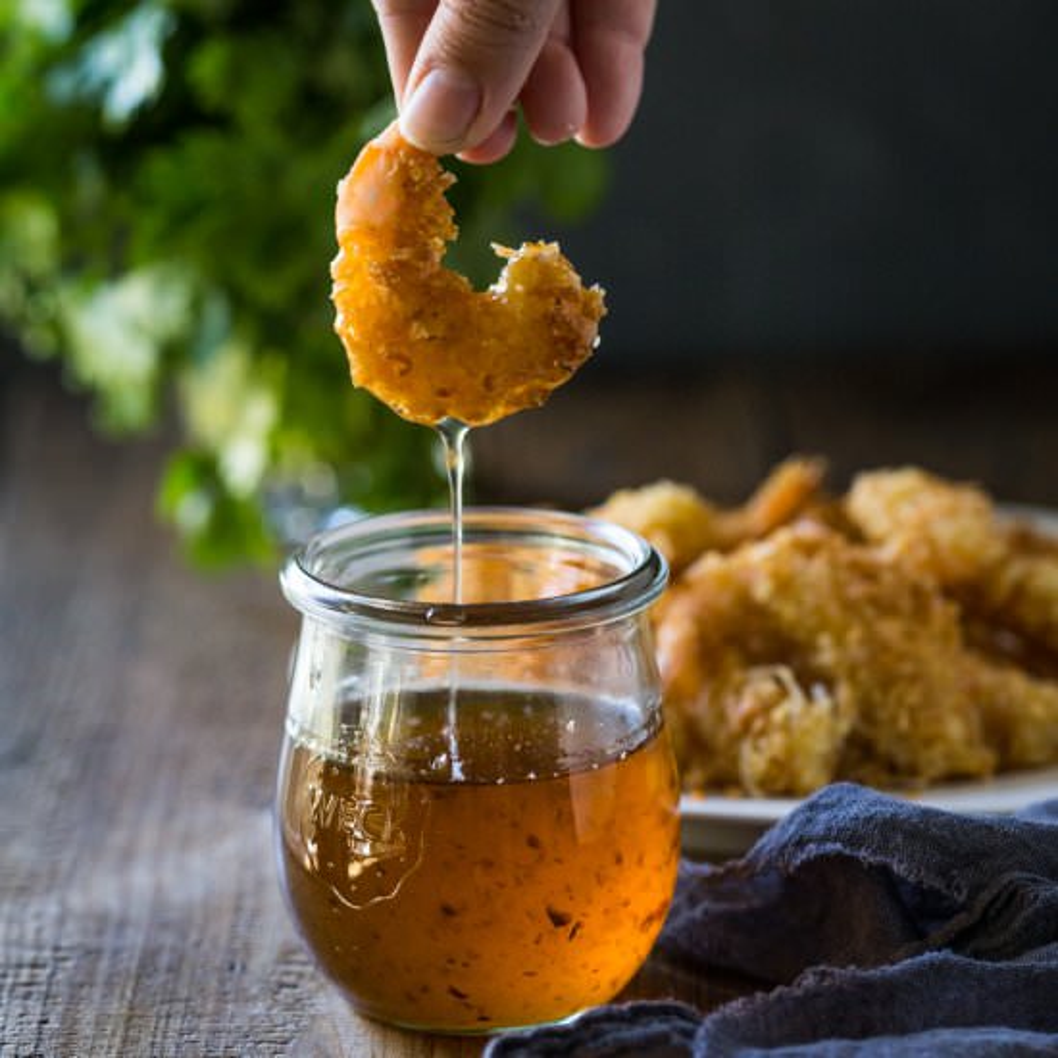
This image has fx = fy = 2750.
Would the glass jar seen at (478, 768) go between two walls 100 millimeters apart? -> Yes
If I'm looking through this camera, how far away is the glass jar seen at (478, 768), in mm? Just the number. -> 461
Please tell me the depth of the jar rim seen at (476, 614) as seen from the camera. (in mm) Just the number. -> 457
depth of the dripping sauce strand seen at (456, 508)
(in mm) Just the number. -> 486
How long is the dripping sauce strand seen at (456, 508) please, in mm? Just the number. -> 63
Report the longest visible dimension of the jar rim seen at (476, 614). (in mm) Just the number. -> 65
